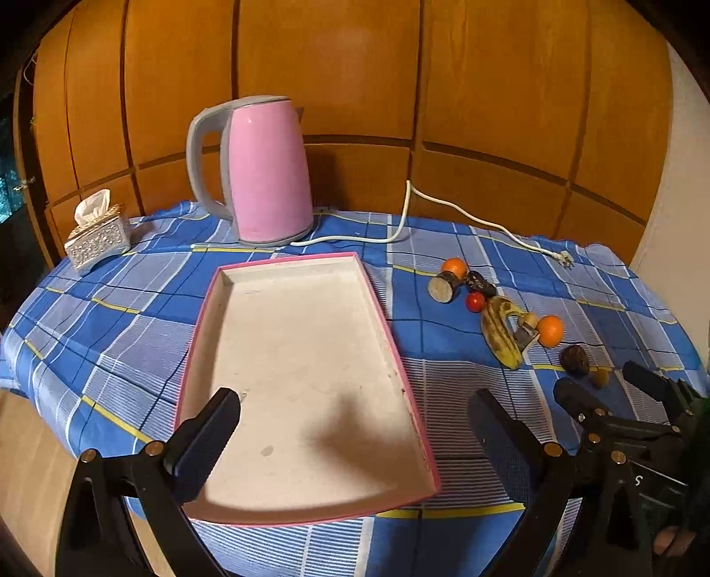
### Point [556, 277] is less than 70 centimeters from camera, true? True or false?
true

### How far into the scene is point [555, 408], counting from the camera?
21.6 centimeters

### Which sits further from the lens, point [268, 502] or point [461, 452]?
point [461, 452]

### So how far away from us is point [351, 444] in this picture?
19.6 centimeters

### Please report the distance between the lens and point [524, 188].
47.9 centimeters

